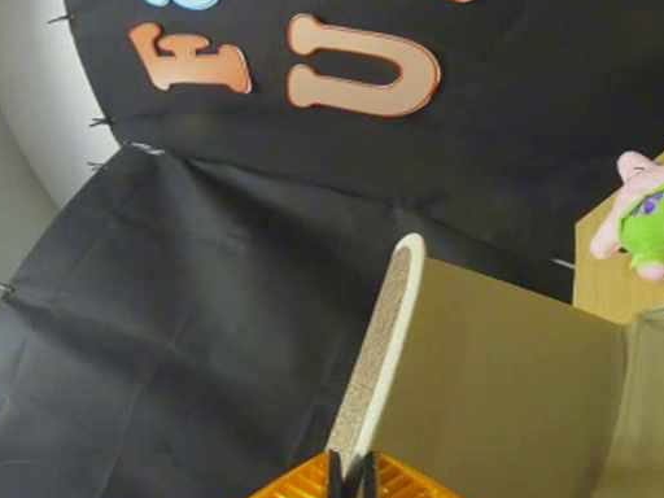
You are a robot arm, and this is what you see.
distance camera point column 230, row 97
It's roughly 920 millimetres from the lens.
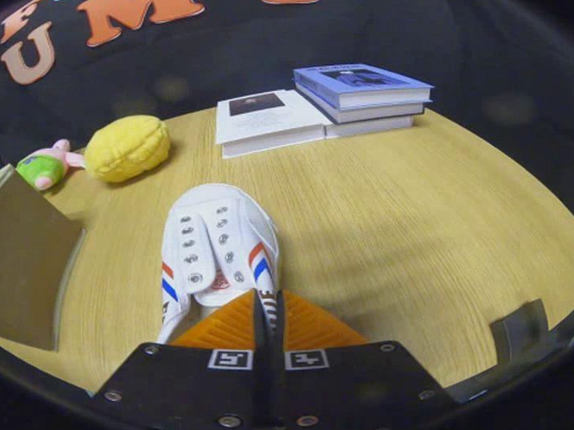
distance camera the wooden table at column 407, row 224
It's roughly 253 millimetres from the lens.
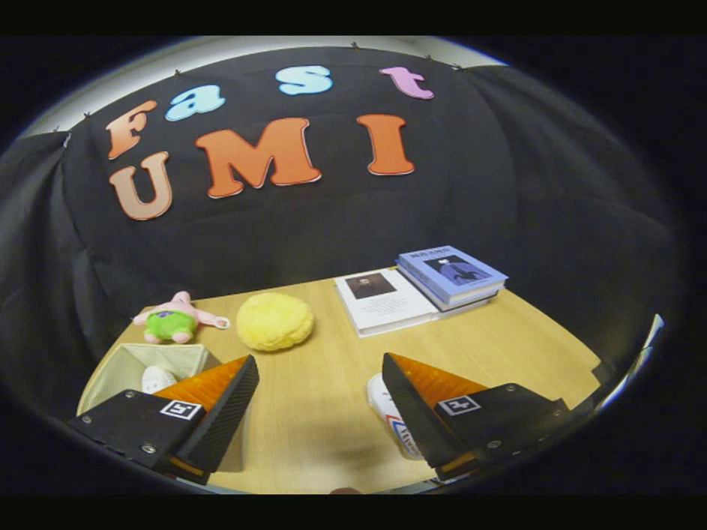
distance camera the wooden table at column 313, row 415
It's roughly 306 millimetres from the lens.
